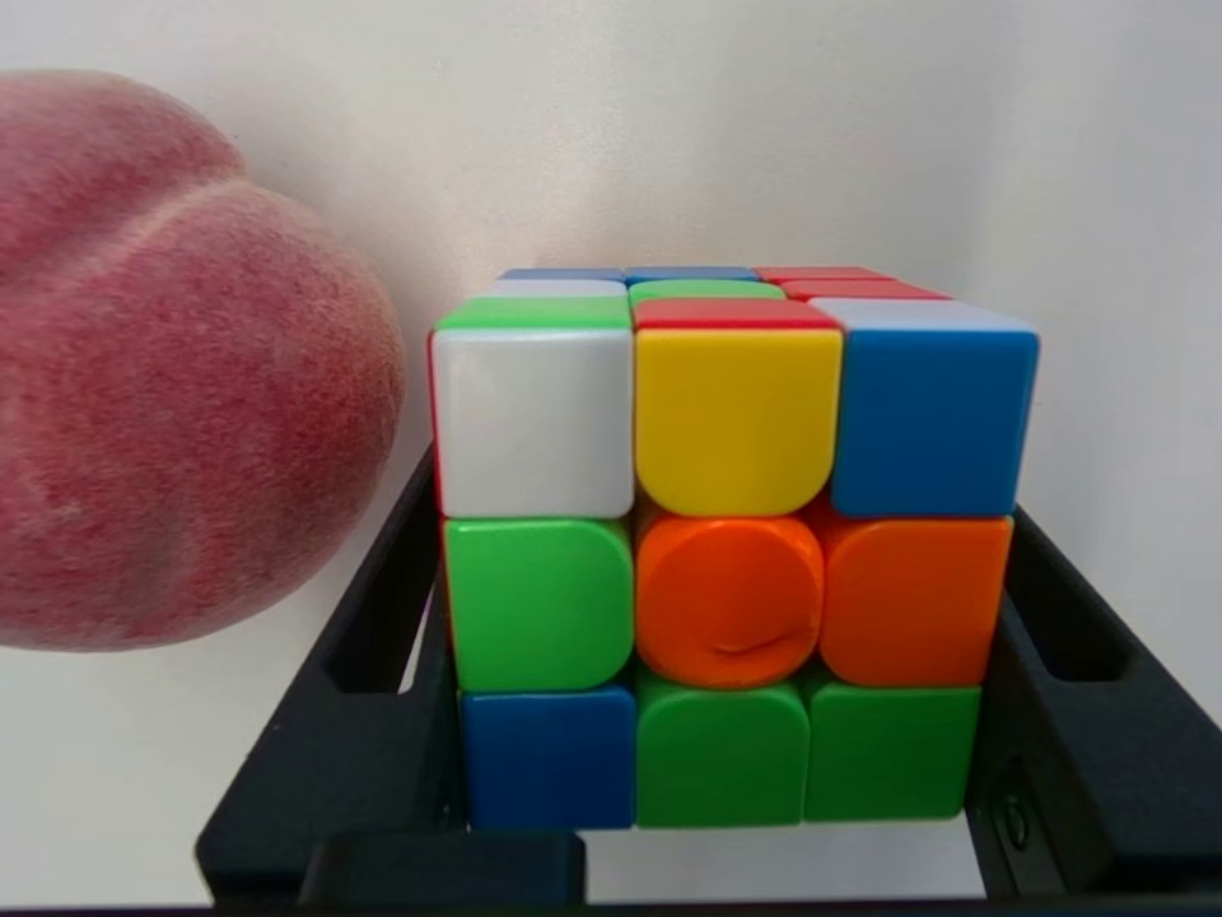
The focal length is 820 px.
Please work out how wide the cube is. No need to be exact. 2 centimetres.
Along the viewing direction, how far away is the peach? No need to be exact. 8 centimetres.
